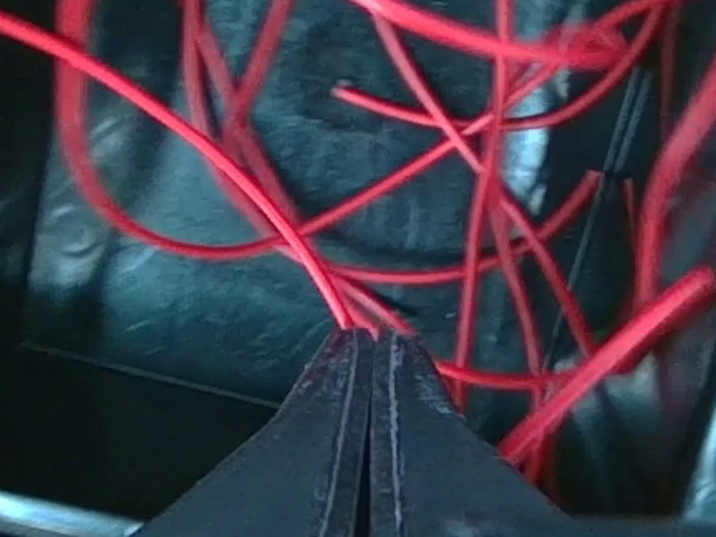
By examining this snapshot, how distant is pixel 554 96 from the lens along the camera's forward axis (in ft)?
0.604

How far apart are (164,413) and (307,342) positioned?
29 mm

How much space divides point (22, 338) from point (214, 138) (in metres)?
0.056

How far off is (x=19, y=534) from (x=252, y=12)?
0.308ft

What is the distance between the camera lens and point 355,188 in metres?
0.192

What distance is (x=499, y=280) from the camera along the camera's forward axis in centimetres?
19.4

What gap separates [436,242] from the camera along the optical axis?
7.61 inches

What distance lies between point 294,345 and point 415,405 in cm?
9.3

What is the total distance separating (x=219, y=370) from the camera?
206 mm

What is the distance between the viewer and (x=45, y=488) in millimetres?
171

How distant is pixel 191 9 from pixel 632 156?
8.0 cm

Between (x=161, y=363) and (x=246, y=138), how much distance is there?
0.156 feet

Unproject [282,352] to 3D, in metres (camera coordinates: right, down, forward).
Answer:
(-0.014, 0.016, 0.204)

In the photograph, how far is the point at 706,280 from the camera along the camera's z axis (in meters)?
0.124

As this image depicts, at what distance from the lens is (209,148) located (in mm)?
190

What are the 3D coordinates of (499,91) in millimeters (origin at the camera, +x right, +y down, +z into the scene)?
(25, -31, 185)

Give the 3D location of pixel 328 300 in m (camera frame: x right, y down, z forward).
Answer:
(-0.005, 0.006, 0.196)

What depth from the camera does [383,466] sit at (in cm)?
9.5
